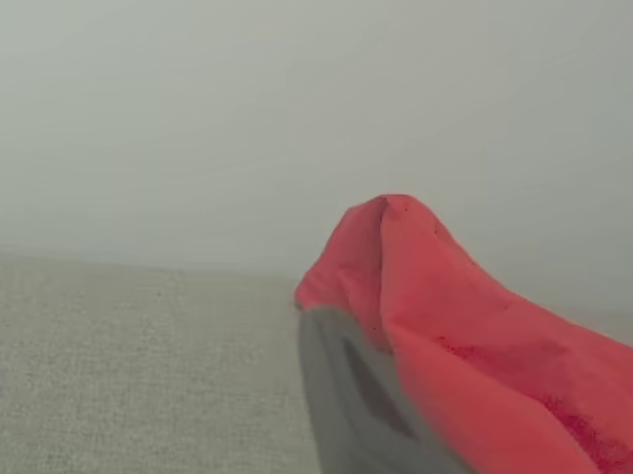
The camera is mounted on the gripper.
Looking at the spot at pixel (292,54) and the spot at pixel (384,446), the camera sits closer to the spot at pixel (384,446).
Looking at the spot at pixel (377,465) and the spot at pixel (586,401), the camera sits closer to the spot at pixel (377,465).
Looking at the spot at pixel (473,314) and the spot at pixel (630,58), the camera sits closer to the spot at pixel (473,314).
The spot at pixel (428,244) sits 35.8 centimetres from the camera.
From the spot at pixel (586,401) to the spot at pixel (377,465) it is 26.5 centimetres.
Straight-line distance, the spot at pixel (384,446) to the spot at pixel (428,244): 28.1 centimetres.
